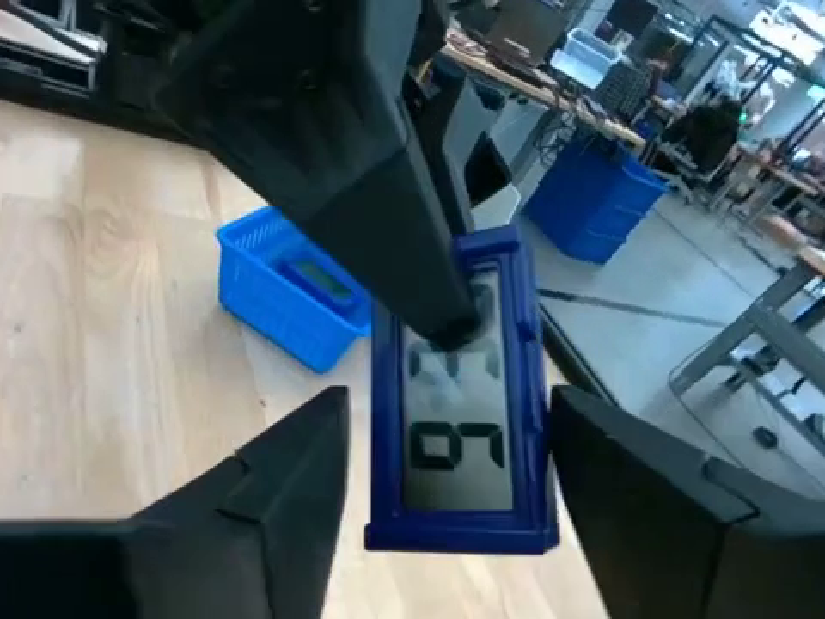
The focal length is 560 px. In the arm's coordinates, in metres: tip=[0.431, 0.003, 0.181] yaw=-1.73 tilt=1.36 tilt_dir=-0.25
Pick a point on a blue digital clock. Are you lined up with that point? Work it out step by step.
Blue digital clock: pixel (463, 499)
Going straight down, the gripper lands at: (448, 406)
Gap right in the image ~ 0.005 m
Gap up in the image ~ -0.016 m
Image right, in the arm's axes = (cos(yaw), sin(yaw)) = (cos(-1.73), sin(-1.73)) = (-0.159, -0.987)
Image up, in the arm's axes = (-sin(yaw), cos(yaw)) = (0.987, -0.159)
Move = gap right * image right + gap up * image up = 0.005 * (-0.159, -0.987) + (-0.016) * (0.987, -0.159) = (-0.017, -0.002) m
New position = tip + move = (0.431, 0.003) + (-0.017, -0.002) = (0.414, 0.001) m
Length of the move = sqrt((-0.017)**2 + (-0.002)**2) = 0.017 m
Lined up (within 0.02 m)? 0.017 < 0.02, so yes
